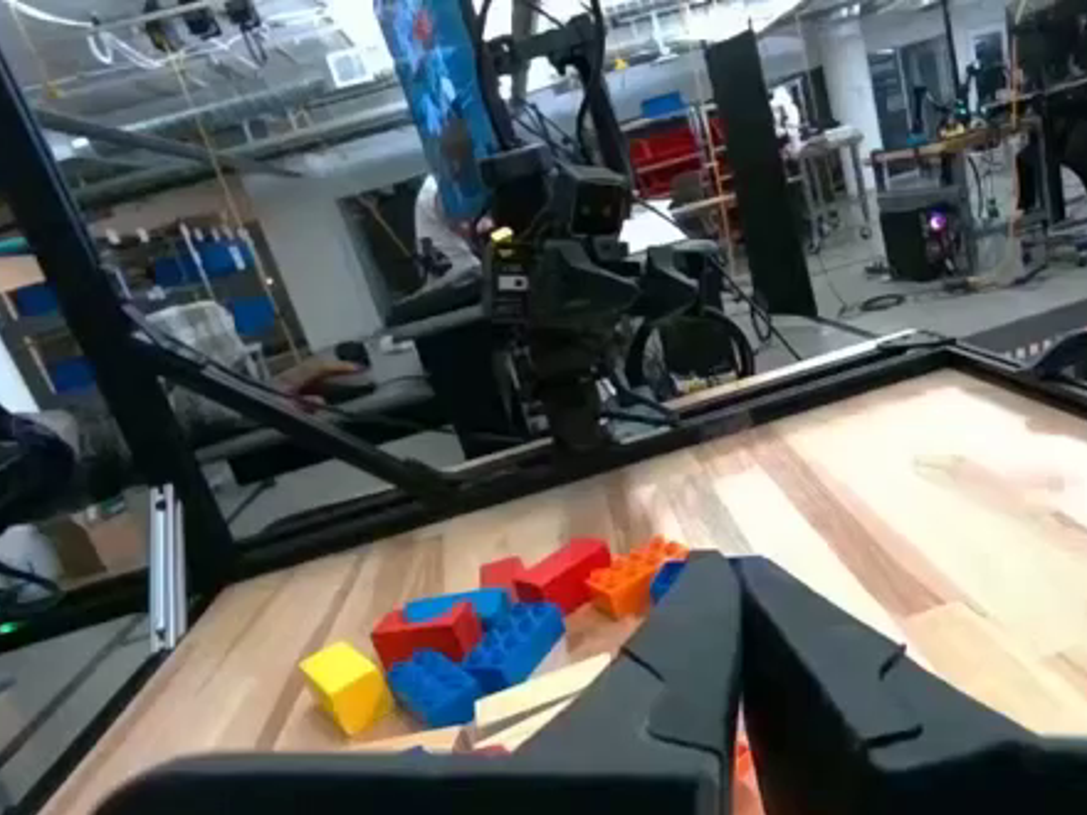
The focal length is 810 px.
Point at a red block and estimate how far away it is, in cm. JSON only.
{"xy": [554, 579], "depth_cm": 51.0}
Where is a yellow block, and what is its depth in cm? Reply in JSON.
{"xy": [344, 677], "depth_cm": 45.5}
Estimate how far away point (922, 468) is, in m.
0.59
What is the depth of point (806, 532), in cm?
54.2
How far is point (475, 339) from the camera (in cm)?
110.3
